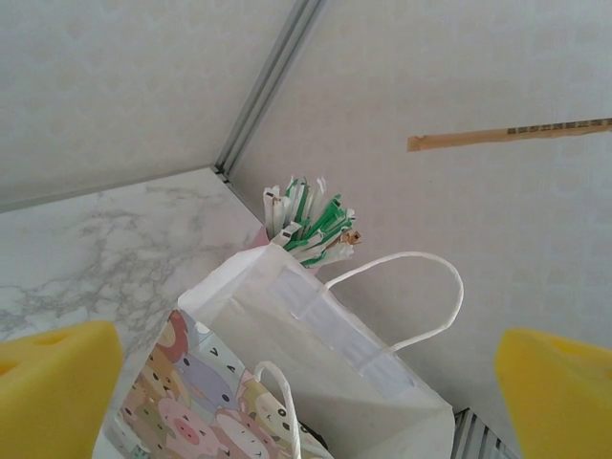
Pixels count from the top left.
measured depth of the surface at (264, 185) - 33.4 inches
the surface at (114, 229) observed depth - 22.8 inches
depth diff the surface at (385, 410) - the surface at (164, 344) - 3.3 inches
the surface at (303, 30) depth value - 26.7 inches
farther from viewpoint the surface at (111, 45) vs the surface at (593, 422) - the surface at (111, 45)
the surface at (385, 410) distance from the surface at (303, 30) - 24.8 inches
